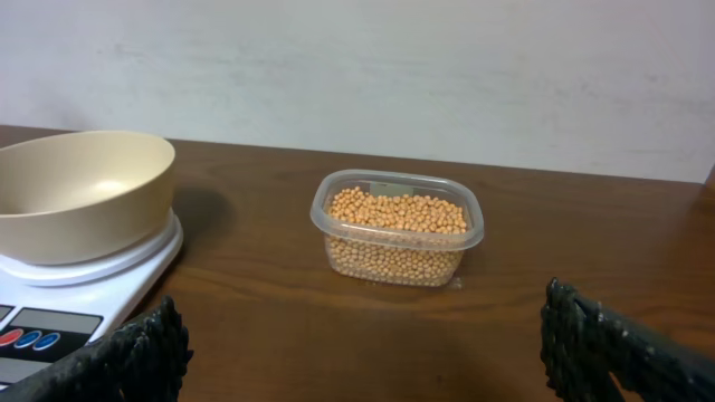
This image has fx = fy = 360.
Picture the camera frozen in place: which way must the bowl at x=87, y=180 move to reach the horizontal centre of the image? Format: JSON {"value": "right"}
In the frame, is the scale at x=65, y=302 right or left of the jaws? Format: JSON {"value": "left"}
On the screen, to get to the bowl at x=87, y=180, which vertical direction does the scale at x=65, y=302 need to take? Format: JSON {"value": "up"}
